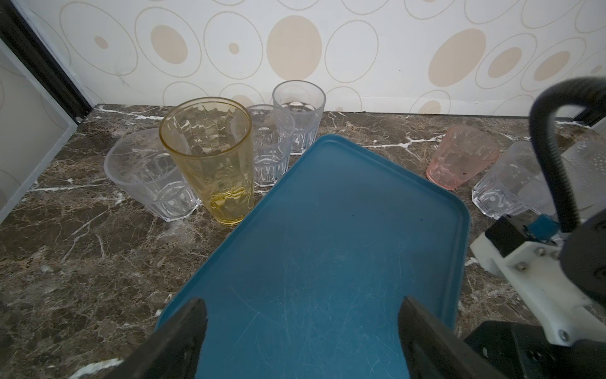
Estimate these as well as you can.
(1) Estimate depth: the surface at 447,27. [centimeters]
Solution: About 39.5 cm.
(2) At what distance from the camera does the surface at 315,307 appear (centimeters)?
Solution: Somewhere near 24.4 cm.
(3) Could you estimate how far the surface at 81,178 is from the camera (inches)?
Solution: The camera is 12.7 in from the surface at 81,178.
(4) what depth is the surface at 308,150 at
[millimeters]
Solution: The camera is 377 mm from the surface at 308,150.
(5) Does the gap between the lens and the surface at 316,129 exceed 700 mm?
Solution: no
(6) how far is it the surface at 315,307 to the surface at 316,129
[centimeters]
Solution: They're about 25.9 cm apart.
